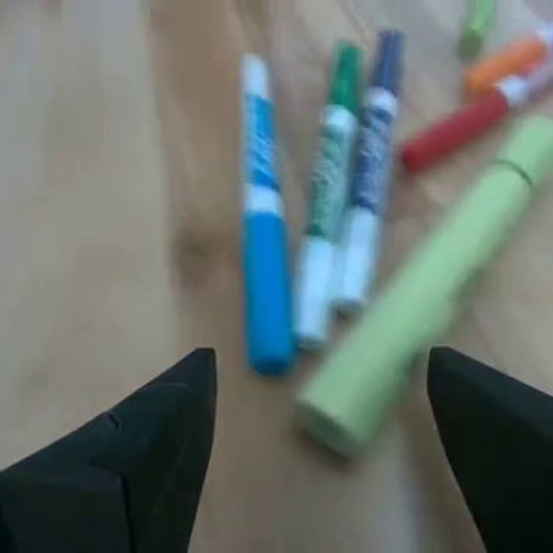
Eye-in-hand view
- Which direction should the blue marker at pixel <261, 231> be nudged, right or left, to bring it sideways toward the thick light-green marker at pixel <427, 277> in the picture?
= right
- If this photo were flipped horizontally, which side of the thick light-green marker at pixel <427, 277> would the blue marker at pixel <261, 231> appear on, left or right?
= right
